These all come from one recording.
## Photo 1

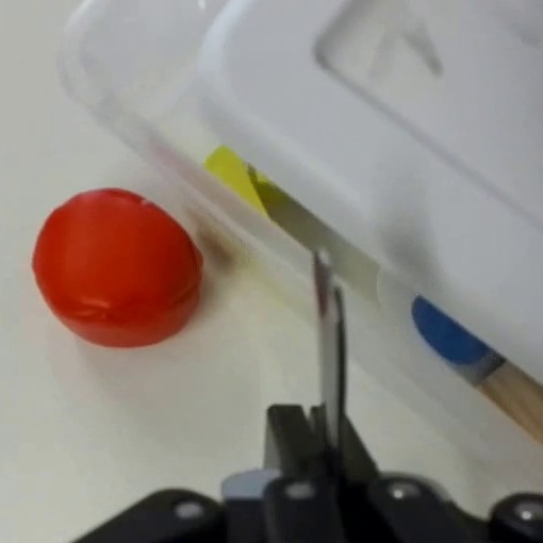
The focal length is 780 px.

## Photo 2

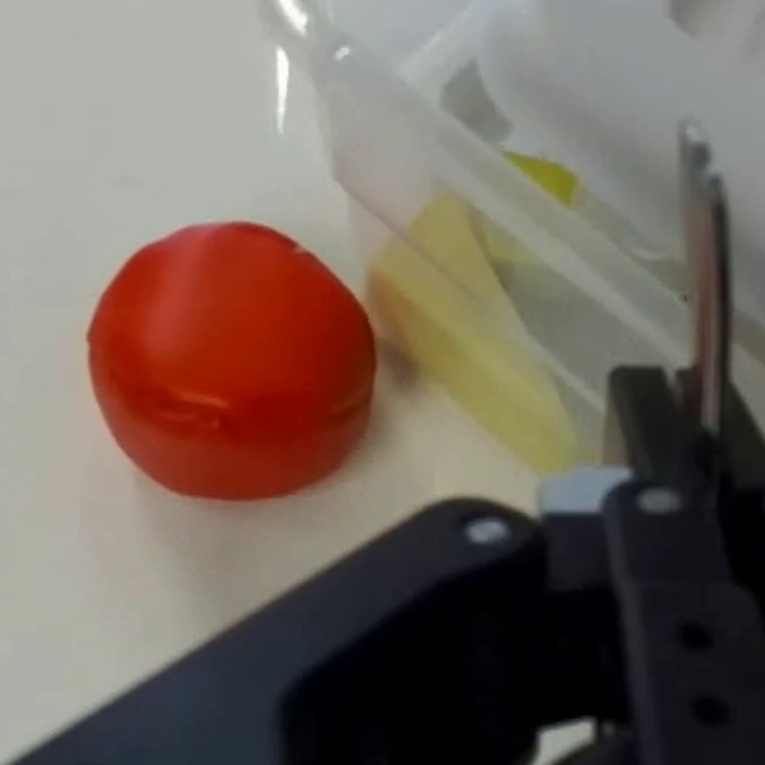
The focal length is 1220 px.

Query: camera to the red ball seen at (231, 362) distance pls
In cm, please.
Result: 23.3
